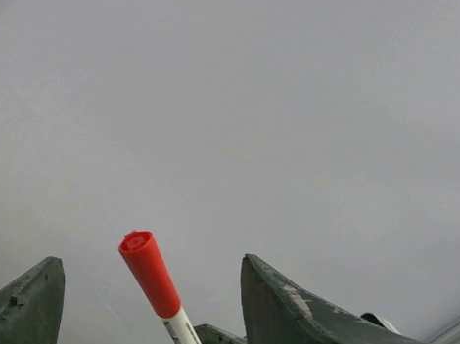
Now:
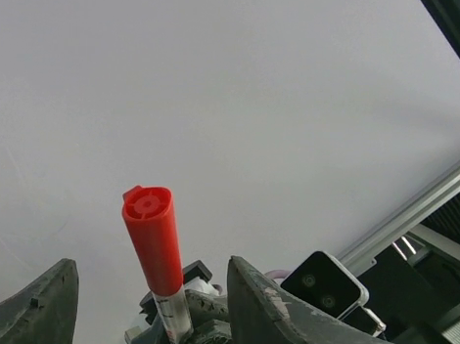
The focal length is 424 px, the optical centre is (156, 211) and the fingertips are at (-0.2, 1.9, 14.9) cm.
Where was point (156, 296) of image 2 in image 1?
[161, 318]
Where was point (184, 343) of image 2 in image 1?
out of view
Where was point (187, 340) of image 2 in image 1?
out of view
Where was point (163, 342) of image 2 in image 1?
out of view
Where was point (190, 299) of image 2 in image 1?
[207, 332]
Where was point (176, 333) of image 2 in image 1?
out of view
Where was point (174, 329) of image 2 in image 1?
out of view
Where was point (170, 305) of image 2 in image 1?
[173, 326]
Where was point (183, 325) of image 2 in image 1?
out of view
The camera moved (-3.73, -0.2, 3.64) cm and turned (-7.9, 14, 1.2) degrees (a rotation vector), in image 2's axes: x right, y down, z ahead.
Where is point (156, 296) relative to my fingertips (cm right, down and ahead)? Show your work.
In image 1: (161, 318)
Lens distortion: small
With the camera's turn undone = (161, 318) rotated by (7.9, -14, -1.2) degrees = (58, 260)
Shift in x = 58 − 156 = -98 px
Pixels from centre = 58 − 156 = -98 px
Depth = (focal length × move right − pixels from centre × move ahead) / shift = (424 × (-3.73) − (-98) × 3.64) / (-98) = (-1581.52 − (-356.72)) / (-98) = -1224.8 / (-98) = 12.5 cm
Right of the camera = (x − centre x) × depth / focal length = (156 − 156) × 12.5 / 424 = 0.0 cm
Down from the camera = (y − centre y) × depth / focal length = (296 − 211) × 12.5 / 424 = 2.5 cm
Offset = (right, down, depth) − fingertips = (0.0, 2.5, 12.5) − (-0.2, 1.9, 14.9) = (0.2, 0.6, -2.4) cm
Would closing now pinch that exact spot? maybe
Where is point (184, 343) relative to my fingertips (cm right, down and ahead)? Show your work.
In image 1: out of view, so can't triangulate
Depth ≈ 15.5 cm
Right of the camera = (x − centre x) × depth / focal length = (184 − 156) × 15.5 / 424 = 1.0 cm
Down from the camera = (y − centre y) × depth / focal length = (343 − 211) × 15.5 / 424 = 4.8 cm
Offset = (right, down, depth) − fingertips = (1.0, 4.8, 15.5) − (-0.2, 1.9, 14.9) = (1.2, 2.9, 0.6) cm
Would closing now pinch that exact spot? no
